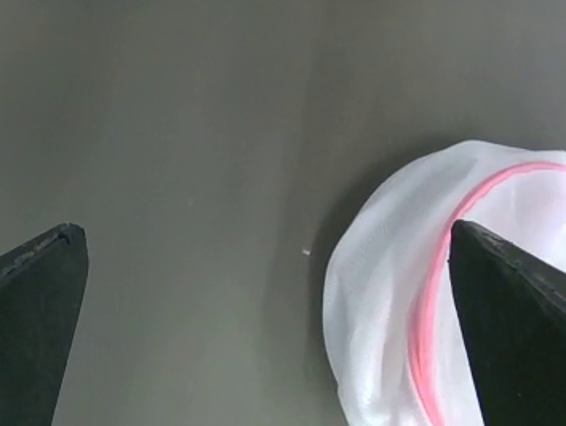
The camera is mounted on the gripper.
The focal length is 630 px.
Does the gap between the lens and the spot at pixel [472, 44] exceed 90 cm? no
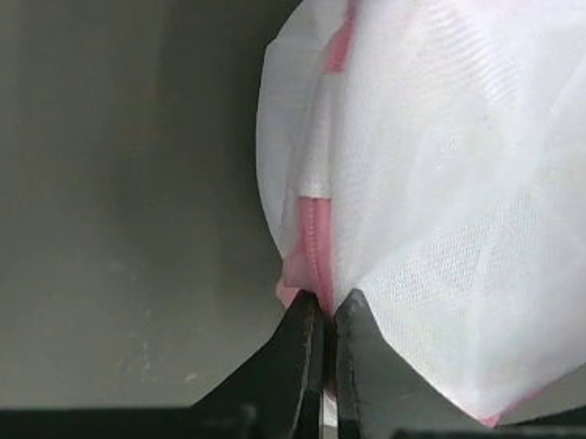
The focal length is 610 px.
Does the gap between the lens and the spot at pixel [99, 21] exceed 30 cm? no
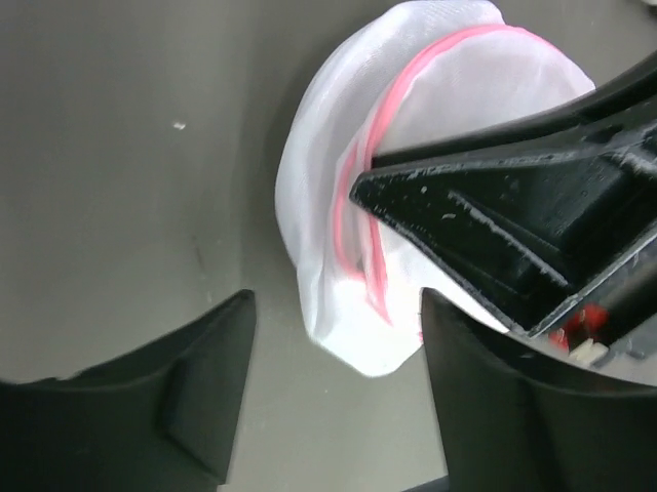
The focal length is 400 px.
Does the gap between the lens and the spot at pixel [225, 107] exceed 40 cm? no
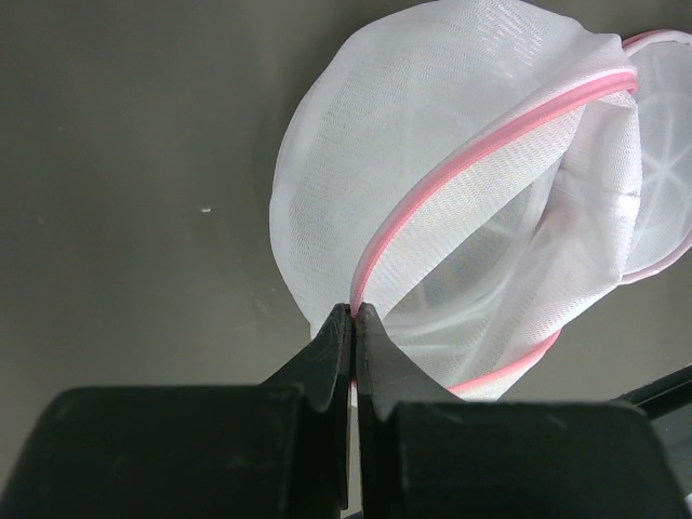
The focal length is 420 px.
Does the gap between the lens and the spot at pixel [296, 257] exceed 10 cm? yes
